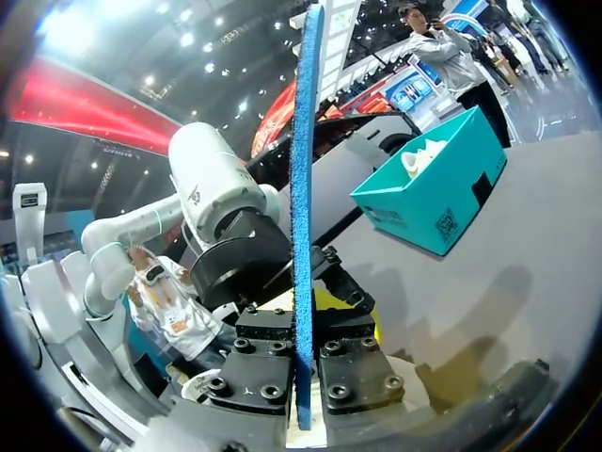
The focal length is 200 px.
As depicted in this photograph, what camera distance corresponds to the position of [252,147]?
582.9cm

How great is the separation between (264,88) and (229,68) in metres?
1.425

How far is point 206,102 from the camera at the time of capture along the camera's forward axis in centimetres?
459.8

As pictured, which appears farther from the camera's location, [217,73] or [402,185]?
[217,73]

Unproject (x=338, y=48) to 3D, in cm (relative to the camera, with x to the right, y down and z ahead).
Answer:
(115.2, -594.7, 513.4)

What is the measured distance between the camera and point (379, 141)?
2490 millimetres

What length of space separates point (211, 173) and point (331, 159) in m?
2.466

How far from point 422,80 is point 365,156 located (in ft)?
23.273

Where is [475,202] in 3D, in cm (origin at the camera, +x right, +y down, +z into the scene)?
(30.6, -2.5, 26.2)

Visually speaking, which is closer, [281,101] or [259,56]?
[259,56]

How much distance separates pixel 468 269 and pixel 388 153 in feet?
8.616

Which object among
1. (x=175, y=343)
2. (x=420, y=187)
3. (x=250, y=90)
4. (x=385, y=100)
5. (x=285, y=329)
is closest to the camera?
(x=285, y=329)

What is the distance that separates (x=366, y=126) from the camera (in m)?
2.463

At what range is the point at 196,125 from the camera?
0.257 metres

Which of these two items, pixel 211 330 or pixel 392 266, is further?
pixel 211 330

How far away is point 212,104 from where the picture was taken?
4772 millimetres

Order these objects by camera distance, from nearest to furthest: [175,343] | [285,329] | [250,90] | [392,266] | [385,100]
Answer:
[285,329] < [392,266] < [175,343] < [250,90] < [385,100]

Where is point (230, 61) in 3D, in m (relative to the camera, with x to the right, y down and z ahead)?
(-2.063, -4.280, 3.995)

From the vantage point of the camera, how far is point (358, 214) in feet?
8.556

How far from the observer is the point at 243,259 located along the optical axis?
13.6 centimetres

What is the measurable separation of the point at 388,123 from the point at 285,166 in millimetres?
1605

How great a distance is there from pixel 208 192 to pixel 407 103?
291.91 inches

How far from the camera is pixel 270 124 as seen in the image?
5700 mm
